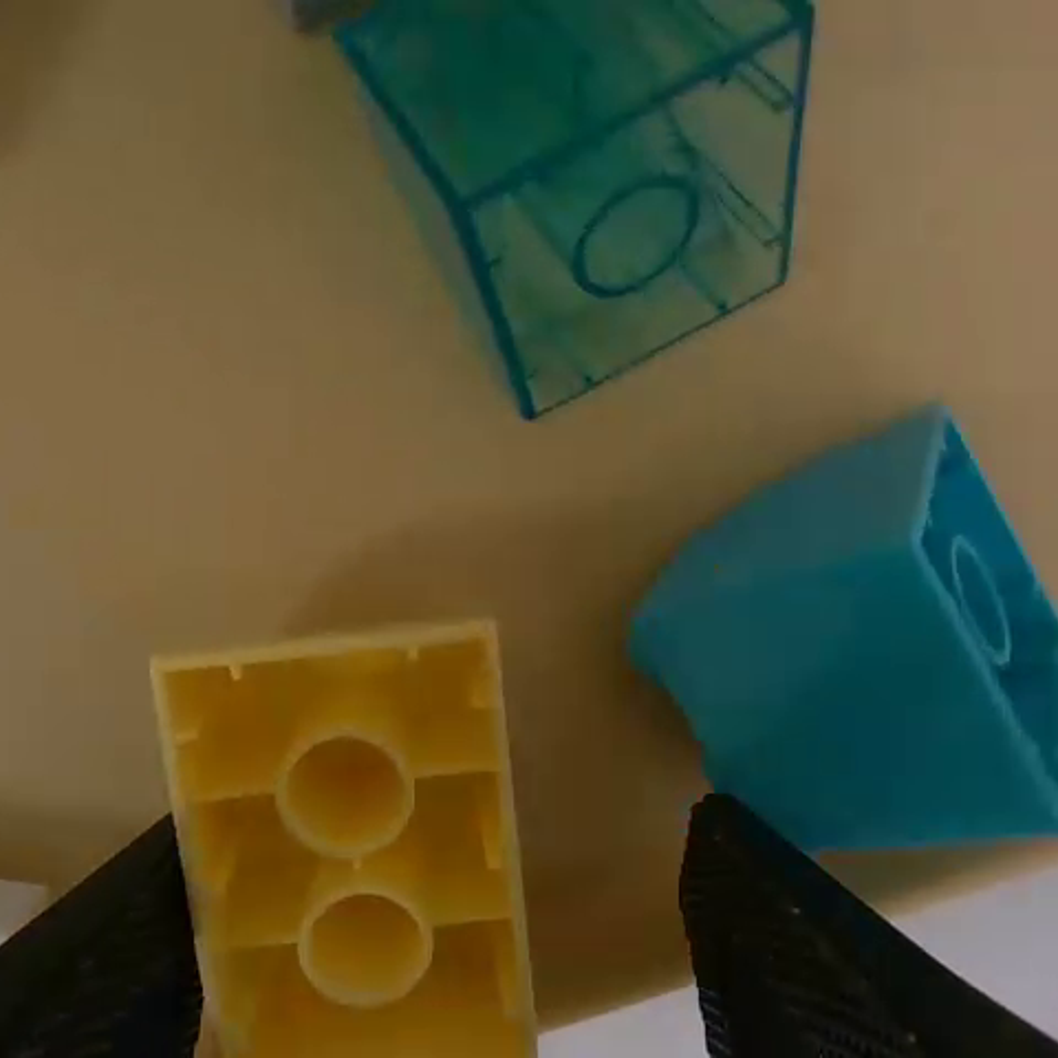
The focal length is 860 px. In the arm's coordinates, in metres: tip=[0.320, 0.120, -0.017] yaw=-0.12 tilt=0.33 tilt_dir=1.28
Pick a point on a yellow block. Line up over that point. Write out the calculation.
Yellow block: pixel (347, 796)
Spot straight below the gripper: (455, 849)
Gap right in the picture ≈ -0.011 m
Gap up in the picture ≈ 0.012 m
Picture right, in the arm's axes = (cos(yaw), sin(yaw)) = (cos(-0.12), sin(-0.12)) = (0.993, -0.120)
Picture up, in the arm's axes = (-sin(yaw), cos(yaw)) = (0.120, 0.993)
Move = gap right * picture right + gap up * picture up = -0.011 * (0.993, -0.120) + 0.012 * (0.120, 0.993) = (-0.009, 0.013) m
Target = tip + move = (0.320, 0.120) + (-0.009, 0.013) = (0.311, 0.133) m
Length of the move = sqrt((-0.009)^2 + 0.013^2) = 0.016 m
Lined up to begin with (within 0.02 m)? 0.016 < 0.02, so yes
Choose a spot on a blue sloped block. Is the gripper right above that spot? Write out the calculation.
Blue sloped block: pixel (829, 640)
Spot straight below the gripper: (455, 849)
Gap right in the picture ≈ 0.033 m
Gap up in the picture ≈ 0.027 m
Picture right, in the arm's axes = (cos(yaw), sin(yaw)) = (cos(-0.12), sin(-0.12)) = (0.993, -0.120)
Picture up, in the arm's axes = (-sin(yaw), cos(yaw)) = (0.120, 0.993)
Move = gap right * picture right + gap up * picture up = 0.033 * (0.993, -0.120) + 0.027 * (0.120, 0.993) = (0.036, 0.023) m
Target = tip + move = (0.320, 0.120) + (0.036, 0.023) = (0.356, 0.143) m
Length of the move = sqrt(0.036^2 + 0.023^2) = 0.043 m
Lined up (within 0.02 m)? 0.043 >= 0.02, so no
